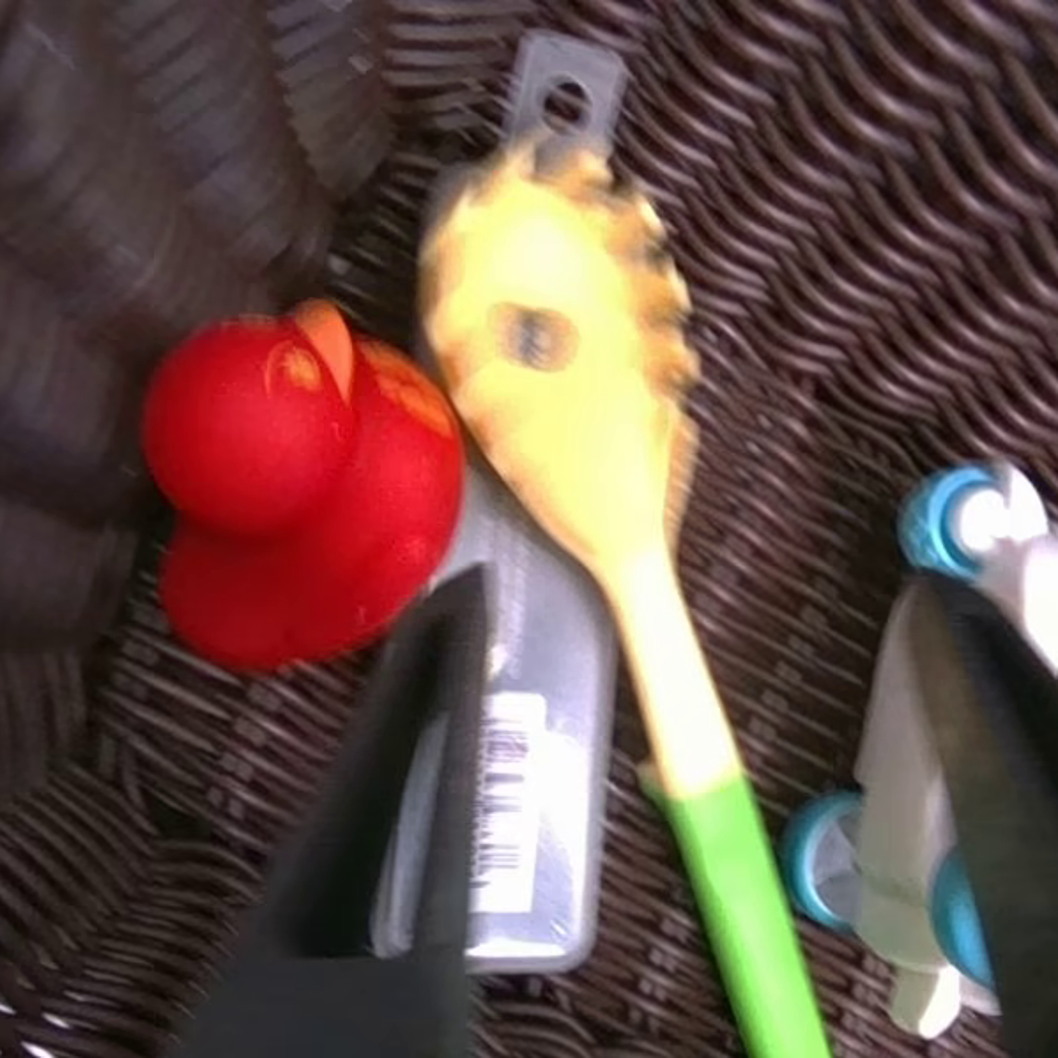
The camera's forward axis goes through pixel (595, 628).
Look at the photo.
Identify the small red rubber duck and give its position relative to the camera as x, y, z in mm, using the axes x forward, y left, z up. (145, 37, 22)
